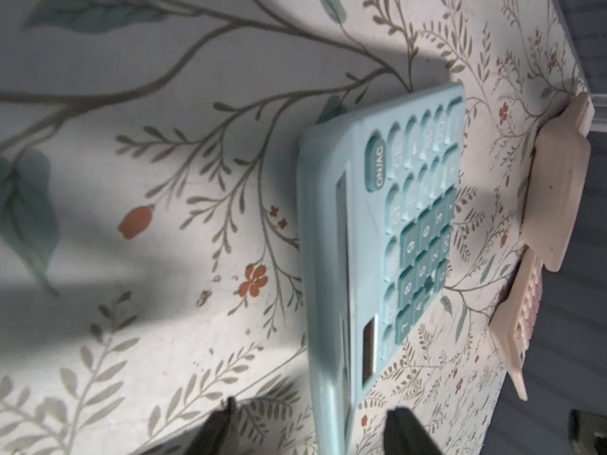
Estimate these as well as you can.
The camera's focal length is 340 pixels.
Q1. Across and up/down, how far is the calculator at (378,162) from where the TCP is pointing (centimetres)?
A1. Right 2.5 cm, up 5.6 cm

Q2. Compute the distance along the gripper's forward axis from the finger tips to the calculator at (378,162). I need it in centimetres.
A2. 5.2 cm

